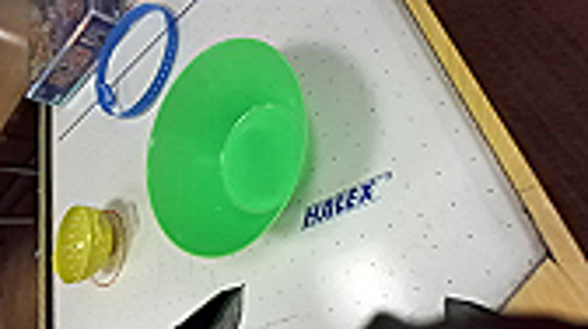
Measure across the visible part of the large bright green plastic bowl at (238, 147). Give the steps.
Real size ≈ 17.0 cm
Endpoints: (148, 147), (302, 147)
Size in pixels = 302 - 148 = 154 px
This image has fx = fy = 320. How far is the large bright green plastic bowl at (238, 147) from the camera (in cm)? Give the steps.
Depth = focal length · real size / size in pixels = 320 · 17.0 / 154 = 35.3 cm
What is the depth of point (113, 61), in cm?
57.3
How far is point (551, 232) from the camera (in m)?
0.181
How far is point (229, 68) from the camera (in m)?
0.322
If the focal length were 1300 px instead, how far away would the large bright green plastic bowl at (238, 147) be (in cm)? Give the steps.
Depth = focal length · real size / size in pixels = 1300 · 17.0 / 154 = 143.5 cm
